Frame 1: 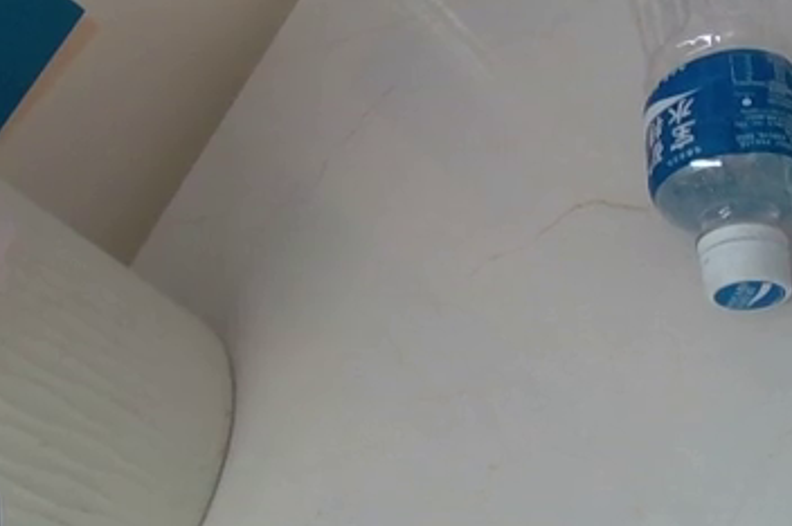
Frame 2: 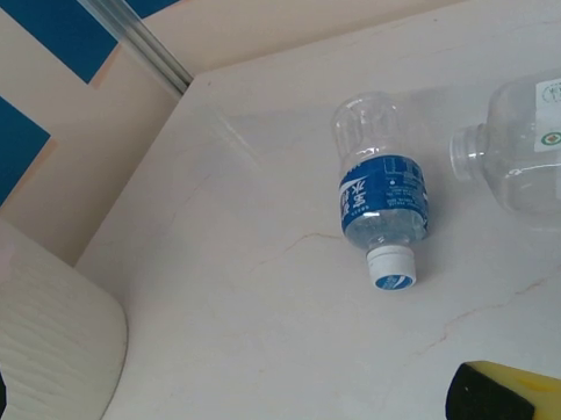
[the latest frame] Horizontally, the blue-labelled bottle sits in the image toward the right.
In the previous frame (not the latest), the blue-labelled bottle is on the right.
